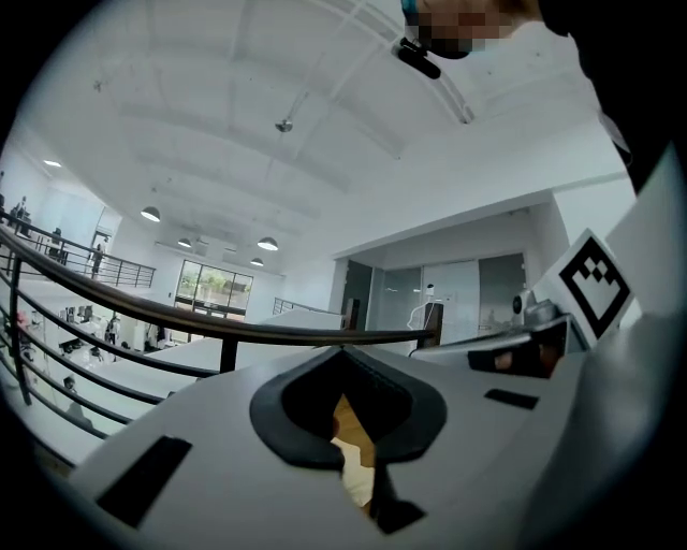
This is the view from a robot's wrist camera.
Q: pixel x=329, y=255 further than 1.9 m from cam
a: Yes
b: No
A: a
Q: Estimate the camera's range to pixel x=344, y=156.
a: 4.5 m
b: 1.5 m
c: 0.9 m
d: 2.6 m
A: d
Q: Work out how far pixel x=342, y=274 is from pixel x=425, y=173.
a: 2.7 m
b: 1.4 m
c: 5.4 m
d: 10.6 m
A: a
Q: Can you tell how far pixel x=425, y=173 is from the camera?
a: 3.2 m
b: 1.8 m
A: b
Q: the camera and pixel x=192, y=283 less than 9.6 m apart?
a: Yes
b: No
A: a
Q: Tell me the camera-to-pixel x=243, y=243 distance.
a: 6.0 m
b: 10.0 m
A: a
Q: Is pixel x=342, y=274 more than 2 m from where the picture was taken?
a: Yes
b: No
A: a
